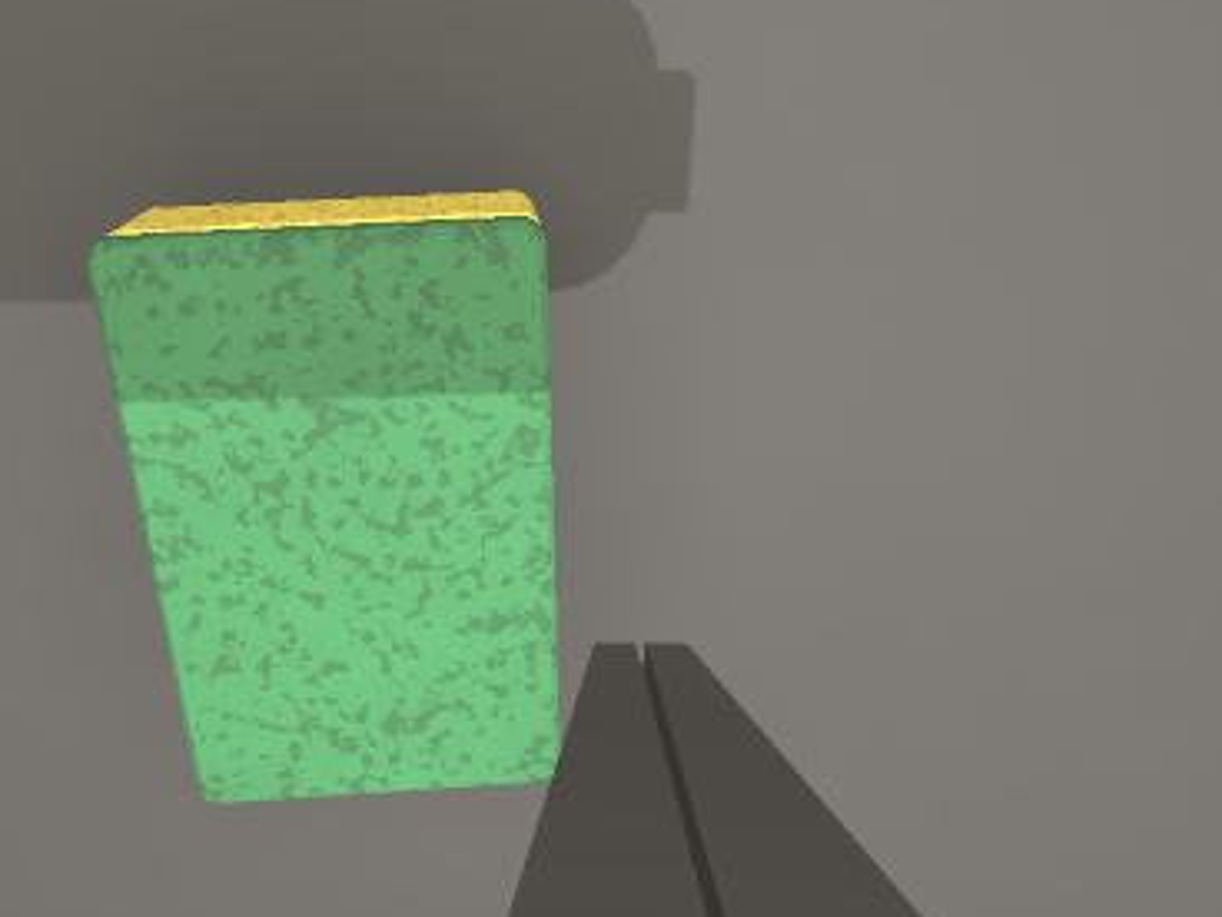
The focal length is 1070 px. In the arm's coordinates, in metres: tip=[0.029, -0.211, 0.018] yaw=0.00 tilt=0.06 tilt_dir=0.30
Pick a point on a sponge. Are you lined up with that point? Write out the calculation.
Sponge: pixel (343, 486)
Spot straight below the gripper: (563, 399)
Offset right in the picture ≈ -0.036 m
Offset up in the picture ≈ -0.003 m
Picture right, in the arm's axes = (cos(yaw), sin(yaw)) = (cos(0.00), sin(0.00)) = (1.000, 0.000)
Picture up, in the arm's axes = (-sin(yaw), cos(yaw)) = (0.000, 1.000)
Move = offset right × picture right + offset up × picture up = -0.036 × (1.000, 0.000) + (-0.003) × (0.000, 1.000) = (-0.036, -0.003) m
Target = tip + move = (0.029, -0.211) + (-0.036, -0.003) = (-0.007, -0.214) m
Length of the move = √((-0.036)² + (-0.003)²) = 0.036 m
Lined up (within 0.02 m)? 0.036 ≥ 0.02, so no
